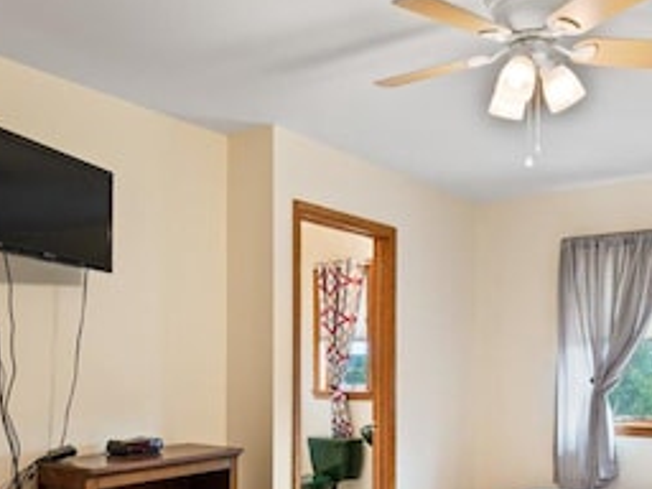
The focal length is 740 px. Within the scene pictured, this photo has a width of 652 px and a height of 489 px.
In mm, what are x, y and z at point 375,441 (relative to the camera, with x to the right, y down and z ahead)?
(307, 1220, 4437)

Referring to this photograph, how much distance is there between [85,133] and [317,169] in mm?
1216

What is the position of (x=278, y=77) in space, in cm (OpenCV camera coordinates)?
(-19, -65, 312)

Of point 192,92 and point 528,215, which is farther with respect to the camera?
point 528,215

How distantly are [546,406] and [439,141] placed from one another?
205 cm

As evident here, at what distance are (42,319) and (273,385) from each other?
43.9 inches

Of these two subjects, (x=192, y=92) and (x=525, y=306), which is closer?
(x=192, y=92)

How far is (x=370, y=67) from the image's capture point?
301cm

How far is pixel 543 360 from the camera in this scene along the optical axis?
495cm

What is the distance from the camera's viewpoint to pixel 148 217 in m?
3.50

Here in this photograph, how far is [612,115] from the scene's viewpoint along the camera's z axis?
356 centimetres

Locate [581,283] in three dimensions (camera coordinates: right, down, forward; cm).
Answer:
(165, 27, 479)

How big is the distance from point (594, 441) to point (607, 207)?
1.50 m

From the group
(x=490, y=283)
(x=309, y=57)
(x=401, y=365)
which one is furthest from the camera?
(x=490, y=283)

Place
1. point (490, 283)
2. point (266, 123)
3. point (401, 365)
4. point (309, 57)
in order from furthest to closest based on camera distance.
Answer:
point (490, 283) → point (401, 365) → point (266, 123) → point (309, 57)

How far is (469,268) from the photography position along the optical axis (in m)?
5.30

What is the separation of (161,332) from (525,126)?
6.65 ft

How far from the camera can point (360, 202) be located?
4.28 metres

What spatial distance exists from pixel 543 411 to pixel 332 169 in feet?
7.32

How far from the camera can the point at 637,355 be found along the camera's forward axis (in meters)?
4.68

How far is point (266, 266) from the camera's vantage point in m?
3.64

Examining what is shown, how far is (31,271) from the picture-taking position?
2.98 metres

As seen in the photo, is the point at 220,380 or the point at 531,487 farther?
the point at 531,487
